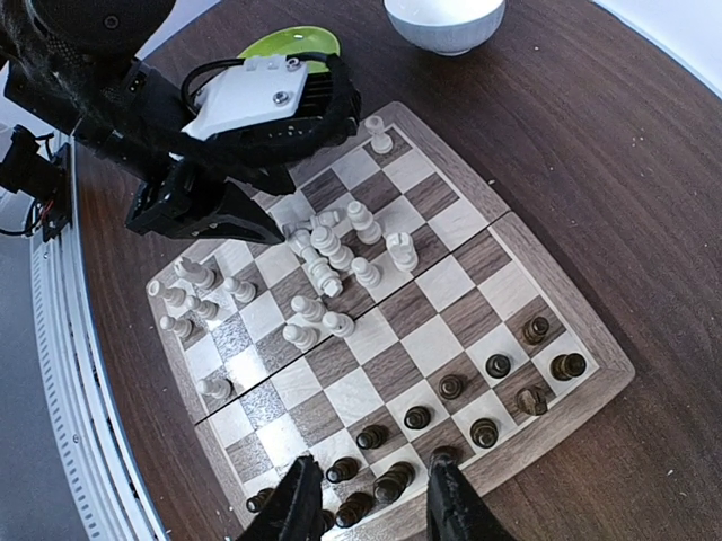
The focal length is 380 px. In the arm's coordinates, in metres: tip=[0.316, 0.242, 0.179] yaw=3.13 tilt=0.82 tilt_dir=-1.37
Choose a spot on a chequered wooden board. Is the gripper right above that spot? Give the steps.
Chequered wooden board: pixel (434, 321)
Where the gripper would land: (424, 437)
Gap right in the picture: about 0.009 m
Gap up in the picture: about 0.073 m
Picture right, in the arm's axes = (cos(yaw), sin(yaw)) = (cos(3.13), sin(3.13)) = (-1.000, 0.012)
Picture up, in the arm's axes = (-sin(yaw), cos(yaw)) = (-0.012, -1.000)
Move = gap right * picture right + gap up * picture up = 0.009 * (-1.000, 0.012) + 0.073 * (-0.012, -1.000) = (-0.010, -0.073) m
New position = tip + move = (0.316, 0.242) + (-0.010, -0.073) = (0.306, 0.169) m
Length of the move = sqrt((-0.010)^2 + (-0.073)^2) = 0.074 m
Lined up (within 0.02 m)? 0.074 >= 0.02, so no
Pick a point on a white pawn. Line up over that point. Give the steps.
White pawn: pixel (340, 324)
Where the gripper would land: (424, 437)
Gap right in the picture: about -0.050 m
Gap up in the picture: about 0.073 m
Picture right, in the arm's axes = (cos(yaw), sin(yaw)) = (cos(3.13), sin(3.13)) = (-1.000, 0.012)
Picture up, in the arm's axes = (-sin(yaw), cos(yaw)) = (-0.012, -1.000)
Move = gap right * picture right + gap up * picture up = -0.050 * (-1.000, 0.012) + 0.073 * (-0.012, -1.000) = (0.049, -0.074) m
New position = tip + move = (0.316, 0.242) + (0.049, -0.074) = (0.365, 0.168) m
Length of the move = sqrt(0.049^2 + (-0.074)^2) = 0.089 m
Already lined up (within 0.02 m)? 0.089 >= 0.02, so no
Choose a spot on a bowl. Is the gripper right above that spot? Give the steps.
Bowl: pixel (445, 27)
Where the gripper would land: (424, 437)
Gap right in the picture: about 0.048 m
Gap up in the picture: about 0.312 m
Picture right, in the arm's axes = (cos(yaw), sin(yaw)) = (cos(3.13), sin(3.13)) = (-1.000, 0.012)
Picture up, in the arm's axes = (-sin(yaw), cos(yaw)) = (-0.012, -1.000)
Move = gap right * picture right + gap up * picture up = 0.048 * (-1.000, 0.012) + 0.312 * (-0.012, -1.000) = (-0.052, -0.311) m
New position = tip + move = (0.316, 0.242) + (-0.052, -0.311) = (0.264, -0.069) m
Length of the move = sqrt((-0.052)^2 + (-0.311)^2) = 0.315 m
Lined up (within 0.02 m)? 0.315 >= 0.02, so no
